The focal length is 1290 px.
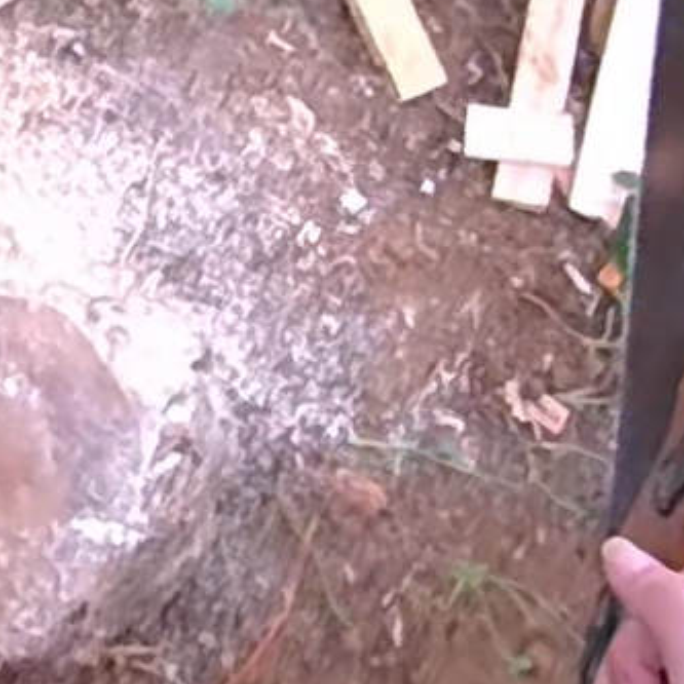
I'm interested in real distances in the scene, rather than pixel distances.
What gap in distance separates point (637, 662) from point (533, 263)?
485 mm

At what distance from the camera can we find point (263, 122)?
2.598 ft

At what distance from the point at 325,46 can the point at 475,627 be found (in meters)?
0.382

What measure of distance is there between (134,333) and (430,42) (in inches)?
15.12

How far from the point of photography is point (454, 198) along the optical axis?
0.865m

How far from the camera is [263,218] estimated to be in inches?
29.92

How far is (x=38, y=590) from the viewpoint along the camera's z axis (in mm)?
531

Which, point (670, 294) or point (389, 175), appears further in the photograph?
point (389, 175)

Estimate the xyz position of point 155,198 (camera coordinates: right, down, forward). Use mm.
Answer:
(-107, -83, 735)

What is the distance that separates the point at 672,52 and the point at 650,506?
0.920ft

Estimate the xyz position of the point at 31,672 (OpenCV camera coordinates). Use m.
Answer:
(-0.162, 0.172, 0.670)

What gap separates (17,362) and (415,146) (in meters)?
0.399

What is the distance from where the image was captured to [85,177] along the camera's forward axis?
0.724 m

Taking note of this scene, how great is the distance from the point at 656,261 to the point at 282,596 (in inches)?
11.12

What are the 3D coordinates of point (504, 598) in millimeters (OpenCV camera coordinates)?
(98, 156, 796)

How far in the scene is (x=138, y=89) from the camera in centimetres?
75.2

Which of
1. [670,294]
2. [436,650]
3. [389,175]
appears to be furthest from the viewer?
[389,175]

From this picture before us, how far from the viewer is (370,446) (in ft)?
2.453

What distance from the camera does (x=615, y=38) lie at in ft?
3.197

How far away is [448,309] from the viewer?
82.4 centimetres

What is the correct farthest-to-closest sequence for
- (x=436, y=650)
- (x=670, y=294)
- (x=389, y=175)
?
(x=389, y=175)
(x=436, y=650)
(x=670, y=294)
